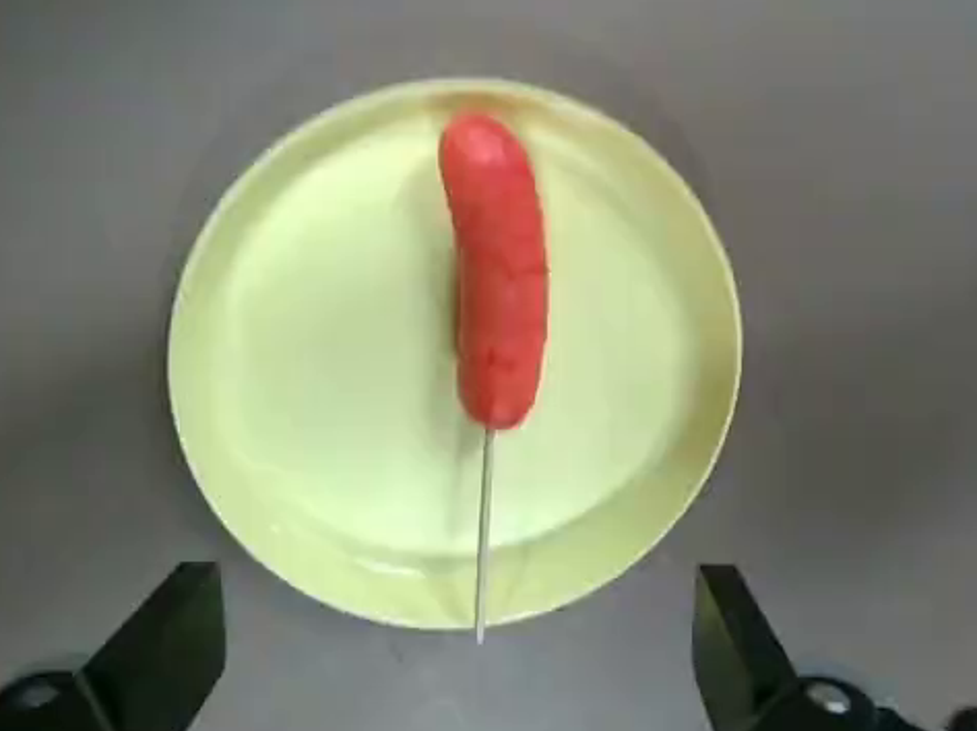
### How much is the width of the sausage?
About 0.027 m, judging by the image.

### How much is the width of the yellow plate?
About 0.184 m, judging by the image.

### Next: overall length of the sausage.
Somewhere around 0.097 m.

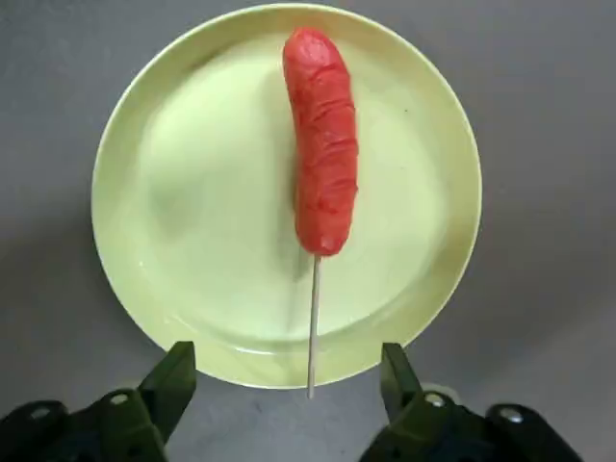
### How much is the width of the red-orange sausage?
About 0.025 m, judging by the image.

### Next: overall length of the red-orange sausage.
Somewhere around 0.096 m.

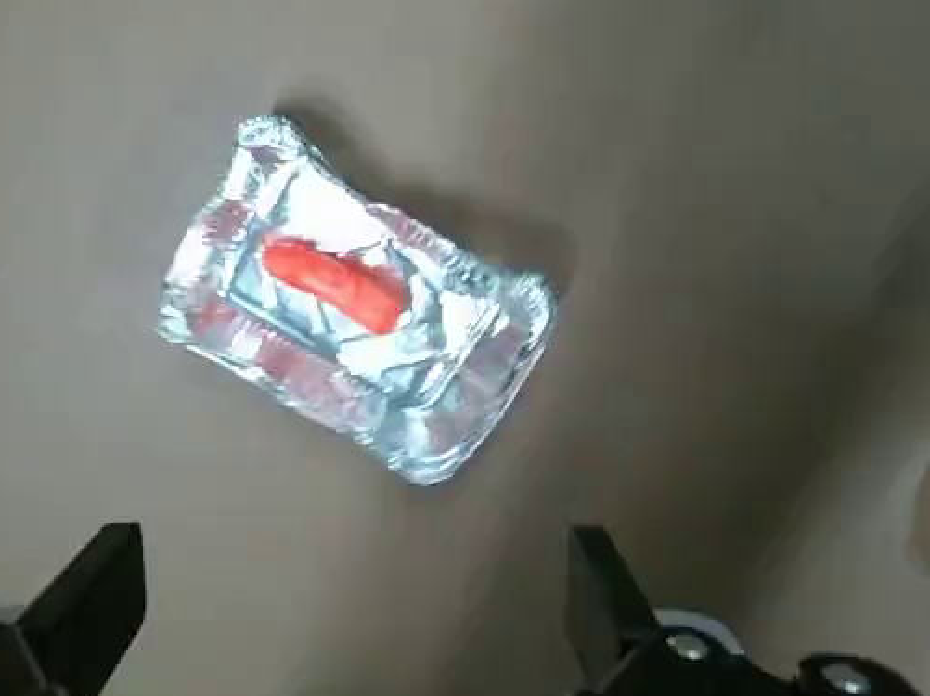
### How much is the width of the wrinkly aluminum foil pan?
About 0.141 m, judging by the image.

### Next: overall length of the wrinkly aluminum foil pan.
Somewhere around 0.221 m.

